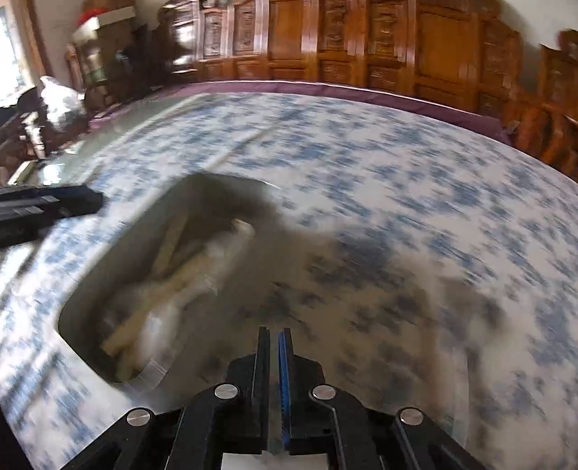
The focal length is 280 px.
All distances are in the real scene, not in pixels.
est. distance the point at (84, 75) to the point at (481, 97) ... 2221 mm
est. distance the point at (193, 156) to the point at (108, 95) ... 1529 mm
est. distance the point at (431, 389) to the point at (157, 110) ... 864 mm
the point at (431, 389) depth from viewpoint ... 160 mm
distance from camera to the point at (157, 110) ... 695 mm
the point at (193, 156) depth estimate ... 430 mm
